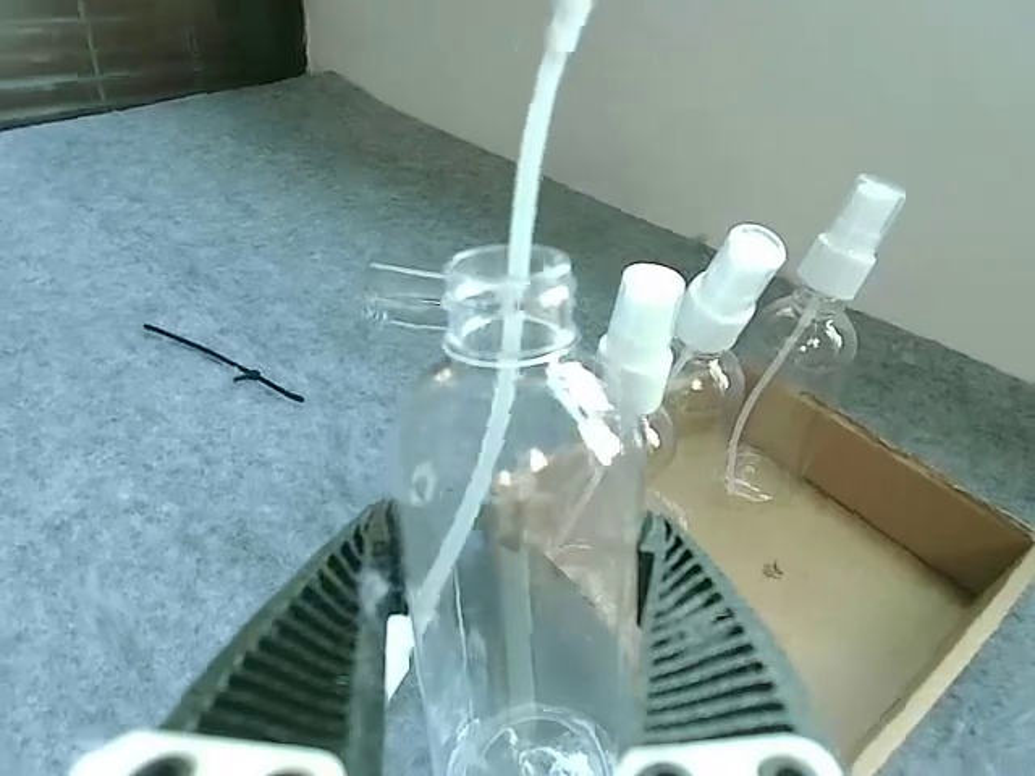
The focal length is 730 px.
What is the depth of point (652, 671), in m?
0.09
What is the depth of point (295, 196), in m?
0.52
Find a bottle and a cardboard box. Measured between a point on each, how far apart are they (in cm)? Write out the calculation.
Bottle: pixel (526, 626), depth ~ 11.4 cm
Cardboard box: pixel (882, 574), depth ~ 30.5 cm
Difference in the image plane ~ 15.1 cm
Depth difference = 30.5 - 11.4 = 19.1 cm
Total distance = sqrt(difference in the image plane**2 + depth difference**2) = sqrt(15.1**2 + 19.1**2) = 24.3 cm
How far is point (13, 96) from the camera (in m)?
0.57
